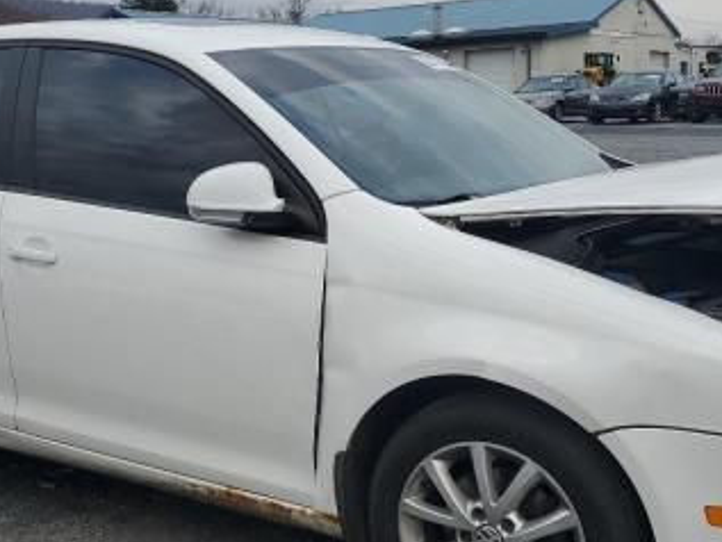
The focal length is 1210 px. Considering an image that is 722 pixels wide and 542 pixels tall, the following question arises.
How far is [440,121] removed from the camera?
400 centimetres

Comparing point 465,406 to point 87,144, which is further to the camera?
point 87,144

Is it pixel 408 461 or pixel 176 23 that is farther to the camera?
pixel 176 23

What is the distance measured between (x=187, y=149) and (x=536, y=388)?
53.9 inches

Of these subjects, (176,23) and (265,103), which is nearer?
(265,103)

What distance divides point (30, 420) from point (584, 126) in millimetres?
31251

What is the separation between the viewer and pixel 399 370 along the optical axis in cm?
315

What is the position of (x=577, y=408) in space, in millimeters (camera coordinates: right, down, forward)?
(519, 331, 2888)

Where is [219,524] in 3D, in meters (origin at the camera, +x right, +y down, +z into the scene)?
(-0.49, 0.89, 4.15)

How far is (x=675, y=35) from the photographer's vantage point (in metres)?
65.2

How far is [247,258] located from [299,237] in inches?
6.8

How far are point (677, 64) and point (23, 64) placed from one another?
65683mm

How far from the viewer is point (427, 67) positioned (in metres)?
4.45

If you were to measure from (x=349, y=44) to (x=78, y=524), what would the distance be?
1948 mm

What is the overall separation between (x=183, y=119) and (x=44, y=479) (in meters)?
1.72

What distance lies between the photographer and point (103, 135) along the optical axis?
3.86 meters

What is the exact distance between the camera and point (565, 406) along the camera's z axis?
9.53 feet

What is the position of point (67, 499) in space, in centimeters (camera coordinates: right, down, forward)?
(-110, 85, 441)

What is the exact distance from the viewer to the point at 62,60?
13.3 ft

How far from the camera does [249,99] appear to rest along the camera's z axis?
3.58m

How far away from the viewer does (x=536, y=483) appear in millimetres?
3003
